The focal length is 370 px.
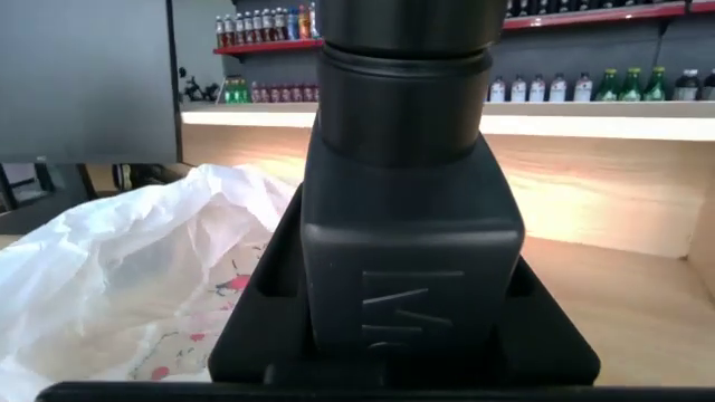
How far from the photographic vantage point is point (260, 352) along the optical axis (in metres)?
0.07

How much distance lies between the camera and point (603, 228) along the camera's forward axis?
454mm

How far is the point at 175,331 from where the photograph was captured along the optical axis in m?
0.36

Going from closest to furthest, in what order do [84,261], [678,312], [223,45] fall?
[84,261], [678,312], [223,45]

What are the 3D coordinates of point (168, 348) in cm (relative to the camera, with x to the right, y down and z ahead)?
(-17.0, 13.4, 33.4)

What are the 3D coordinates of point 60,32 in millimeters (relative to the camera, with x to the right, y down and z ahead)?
(-487, -282, 606)

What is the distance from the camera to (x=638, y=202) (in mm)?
426

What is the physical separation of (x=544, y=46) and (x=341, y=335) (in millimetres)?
1941

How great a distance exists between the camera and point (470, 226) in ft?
0.18

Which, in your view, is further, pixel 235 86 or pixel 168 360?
pixel 235 86

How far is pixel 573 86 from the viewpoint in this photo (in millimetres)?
1641

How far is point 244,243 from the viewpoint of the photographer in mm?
468

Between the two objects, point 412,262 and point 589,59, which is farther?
point 589,59

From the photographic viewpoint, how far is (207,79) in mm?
2288

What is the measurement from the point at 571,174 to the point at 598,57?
149.1 cm

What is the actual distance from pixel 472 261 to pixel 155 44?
660mm

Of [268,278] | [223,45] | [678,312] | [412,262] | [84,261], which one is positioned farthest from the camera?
[223,45]

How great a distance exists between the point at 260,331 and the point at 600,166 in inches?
18.94

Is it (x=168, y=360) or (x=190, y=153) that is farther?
(x=190, y=153)

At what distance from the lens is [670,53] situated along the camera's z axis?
4.772 ft

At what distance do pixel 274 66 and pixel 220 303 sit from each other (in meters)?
1.95

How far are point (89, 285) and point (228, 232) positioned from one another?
0.16m

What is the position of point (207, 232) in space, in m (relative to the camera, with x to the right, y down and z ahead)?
(-0.176, 0.037, 0.438)
